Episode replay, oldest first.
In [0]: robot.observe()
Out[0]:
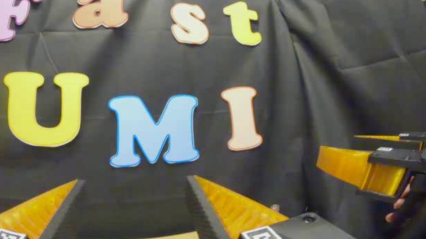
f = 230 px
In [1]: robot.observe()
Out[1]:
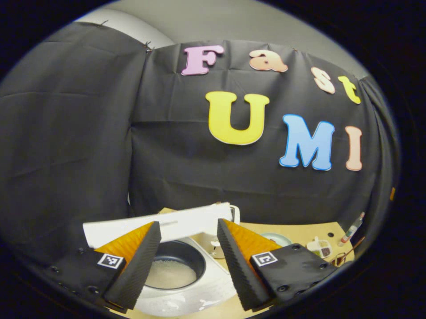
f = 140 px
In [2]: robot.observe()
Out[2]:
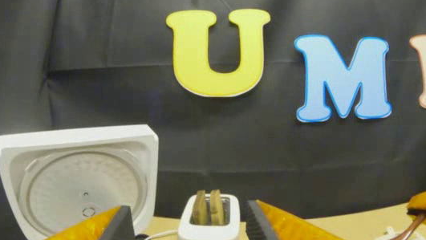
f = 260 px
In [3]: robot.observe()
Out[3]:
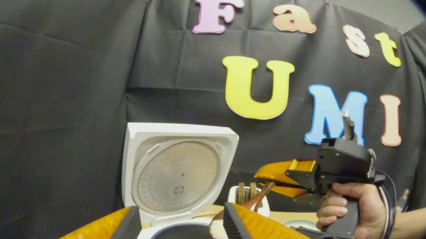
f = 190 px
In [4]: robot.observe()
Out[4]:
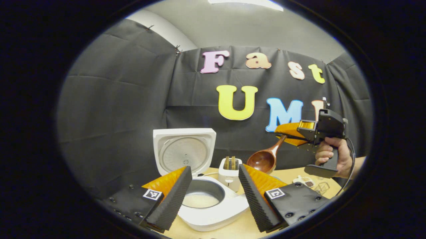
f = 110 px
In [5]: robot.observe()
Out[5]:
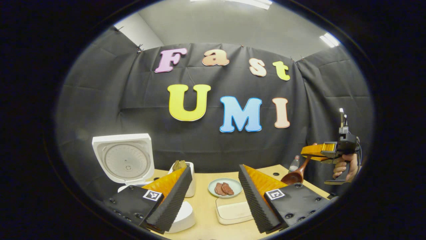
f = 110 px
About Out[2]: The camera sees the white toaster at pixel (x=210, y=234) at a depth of 50.9cm.
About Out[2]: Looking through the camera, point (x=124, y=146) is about 38.8cm away.
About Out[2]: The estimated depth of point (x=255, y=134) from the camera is 87.4cm.
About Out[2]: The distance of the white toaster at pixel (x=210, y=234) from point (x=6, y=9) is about 103.7cm.
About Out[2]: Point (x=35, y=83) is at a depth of 80.7cm.
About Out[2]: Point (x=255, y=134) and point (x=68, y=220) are 66.0cm apart.
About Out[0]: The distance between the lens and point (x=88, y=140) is 76.3cm.
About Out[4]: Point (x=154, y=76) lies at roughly 80.7cm from the camera.
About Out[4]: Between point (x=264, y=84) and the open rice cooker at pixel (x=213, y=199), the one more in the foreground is the open rice cooker at pixel (x=213, y=199).
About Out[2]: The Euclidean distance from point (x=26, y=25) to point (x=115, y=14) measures 37.0cm.
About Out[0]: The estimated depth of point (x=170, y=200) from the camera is 90.0cm.
